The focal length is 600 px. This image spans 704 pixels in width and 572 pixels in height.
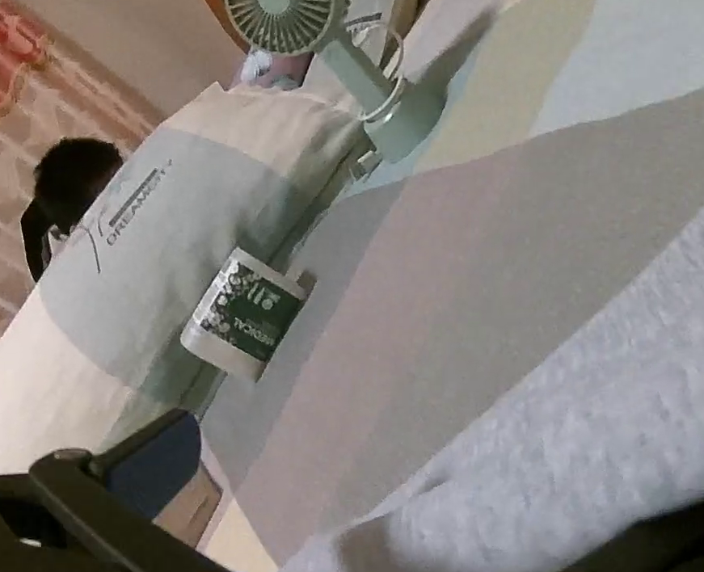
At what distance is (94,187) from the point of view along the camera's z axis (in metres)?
1.119

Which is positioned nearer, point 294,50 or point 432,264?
point 432,264

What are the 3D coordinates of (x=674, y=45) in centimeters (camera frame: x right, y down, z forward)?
(13.9, -10.5, 22.1)

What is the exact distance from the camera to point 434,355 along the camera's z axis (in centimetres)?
25.8

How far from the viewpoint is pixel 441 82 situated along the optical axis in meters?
0.493

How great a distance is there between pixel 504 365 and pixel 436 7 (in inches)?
24.51

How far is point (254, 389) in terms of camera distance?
0.451m

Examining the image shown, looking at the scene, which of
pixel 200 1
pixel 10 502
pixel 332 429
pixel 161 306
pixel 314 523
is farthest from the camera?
pixel 200 1

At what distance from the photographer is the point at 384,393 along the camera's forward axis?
27.8 cm

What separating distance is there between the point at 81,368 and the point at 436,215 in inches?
15.37

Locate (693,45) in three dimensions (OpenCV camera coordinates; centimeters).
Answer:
(14.1, -10.0, 20.8)

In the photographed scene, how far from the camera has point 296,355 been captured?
16.24 inches

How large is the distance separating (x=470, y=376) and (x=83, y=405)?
439 millimetres

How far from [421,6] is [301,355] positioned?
2.053 feet

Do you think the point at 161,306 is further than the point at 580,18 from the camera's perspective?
Yes

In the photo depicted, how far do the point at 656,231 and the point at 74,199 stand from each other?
3.790 feet

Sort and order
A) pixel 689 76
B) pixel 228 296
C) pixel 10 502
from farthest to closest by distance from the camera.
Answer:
pixel 228 296, pixel 689 76, pixel 10 502

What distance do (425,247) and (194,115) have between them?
1.379ft

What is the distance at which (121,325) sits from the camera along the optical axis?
541 mm

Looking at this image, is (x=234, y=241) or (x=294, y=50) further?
(x=234, y=241)

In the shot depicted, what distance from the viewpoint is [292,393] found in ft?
1.238

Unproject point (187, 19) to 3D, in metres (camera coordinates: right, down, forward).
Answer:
(-0.614, -0.962, 2.000)

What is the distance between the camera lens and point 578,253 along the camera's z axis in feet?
0.691
